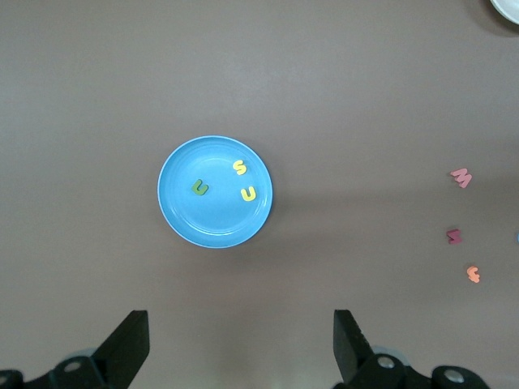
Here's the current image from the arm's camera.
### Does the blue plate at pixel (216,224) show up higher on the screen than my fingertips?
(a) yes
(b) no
(a) yes

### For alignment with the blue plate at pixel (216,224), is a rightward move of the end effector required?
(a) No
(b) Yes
(a) No

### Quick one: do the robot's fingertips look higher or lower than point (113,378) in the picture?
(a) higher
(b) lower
(a) higher

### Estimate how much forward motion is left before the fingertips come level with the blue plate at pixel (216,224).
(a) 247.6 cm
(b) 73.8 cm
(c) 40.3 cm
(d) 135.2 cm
(c) 40.3 cm

